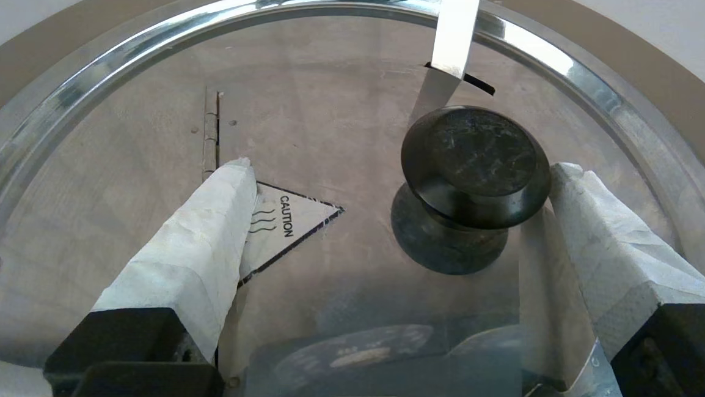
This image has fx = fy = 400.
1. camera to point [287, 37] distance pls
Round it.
0.18 m
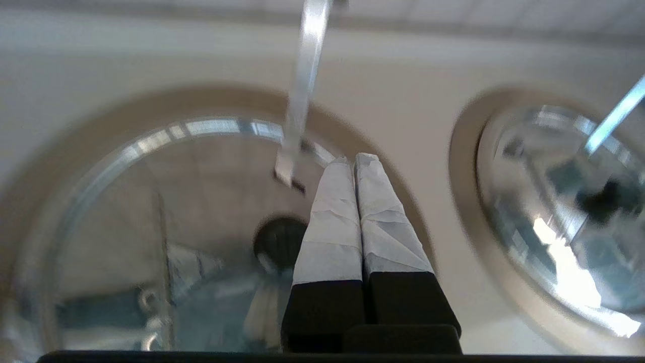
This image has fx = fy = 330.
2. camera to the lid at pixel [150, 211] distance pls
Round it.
0.25 m
